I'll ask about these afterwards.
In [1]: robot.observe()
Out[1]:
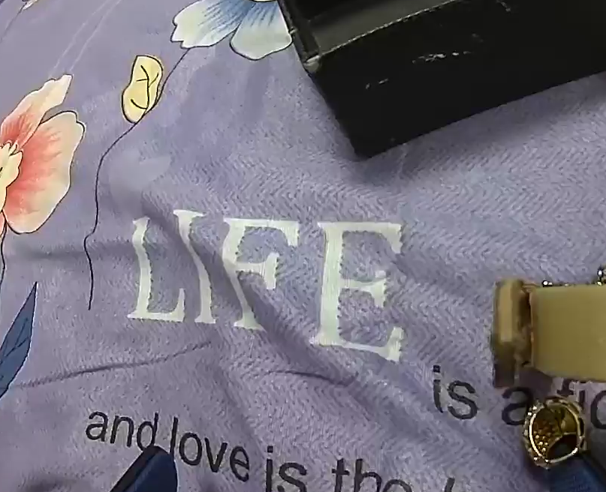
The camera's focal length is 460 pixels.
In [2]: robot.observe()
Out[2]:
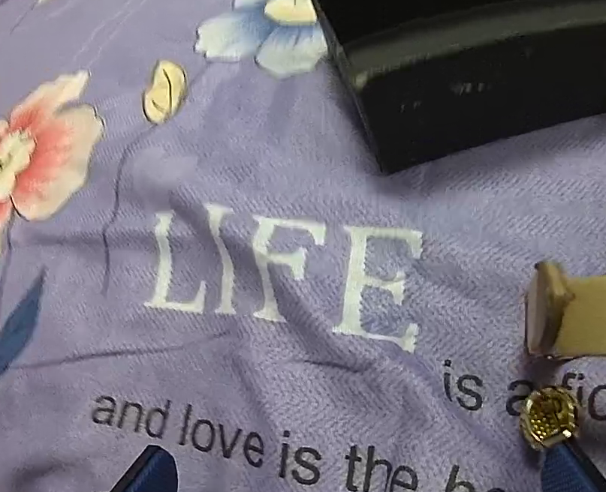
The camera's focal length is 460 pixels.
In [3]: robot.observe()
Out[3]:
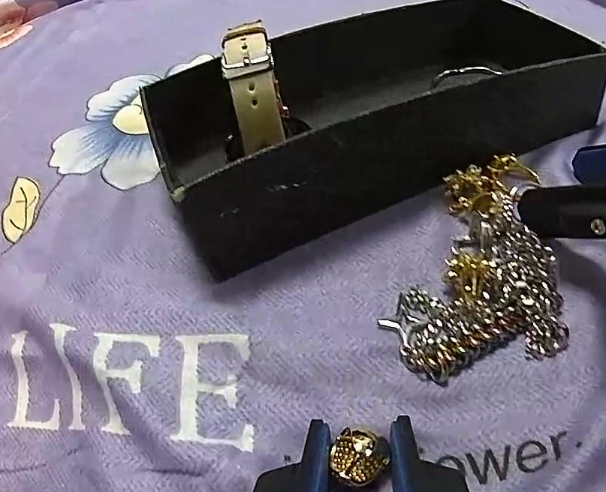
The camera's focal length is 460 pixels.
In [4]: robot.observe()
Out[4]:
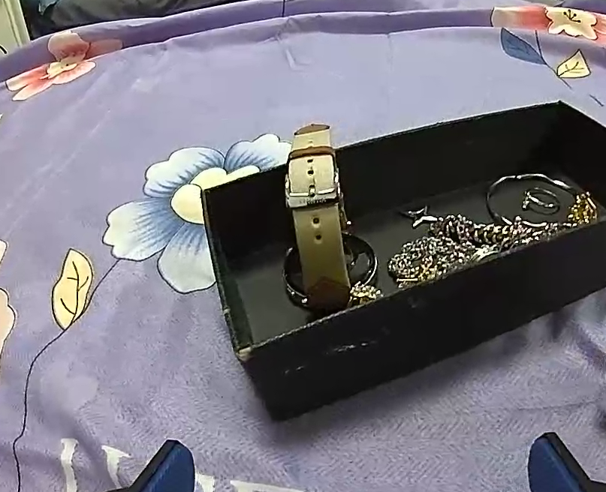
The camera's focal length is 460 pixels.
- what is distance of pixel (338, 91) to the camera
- Approximately 34.4 cm.
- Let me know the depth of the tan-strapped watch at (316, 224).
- 16.2 cm or so.
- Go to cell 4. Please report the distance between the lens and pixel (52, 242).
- 25.5 cm, roughly.
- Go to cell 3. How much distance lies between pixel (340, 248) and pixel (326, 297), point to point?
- It comes to 2.2 cm.
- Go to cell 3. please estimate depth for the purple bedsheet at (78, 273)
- 16.6 cm.
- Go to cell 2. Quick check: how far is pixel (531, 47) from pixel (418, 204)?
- Looks like 6.2 cm.
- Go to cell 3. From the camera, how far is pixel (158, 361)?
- Estimated at 13.4 cm.
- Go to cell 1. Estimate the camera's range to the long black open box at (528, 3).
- Estimated at 9.8 cm.
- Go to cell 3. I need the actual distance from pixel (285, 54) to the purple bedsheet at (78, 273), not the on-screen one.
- roughly 13.4 cm
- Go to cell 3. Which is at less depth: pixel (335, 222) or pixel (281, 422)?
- Pixel (281, 422) is nearer.
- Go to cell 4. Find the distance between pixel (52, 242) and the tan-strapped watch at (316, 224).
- It's about 18.5 cm.
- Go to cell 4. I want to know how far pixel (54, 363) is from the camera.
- 17.7 cm, roughly.
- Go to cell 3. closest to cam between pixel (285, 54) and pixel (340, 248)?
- pixel (340, 248)
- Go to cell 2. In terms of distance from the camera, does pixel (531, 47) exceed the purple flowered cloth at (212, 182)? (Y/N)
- N
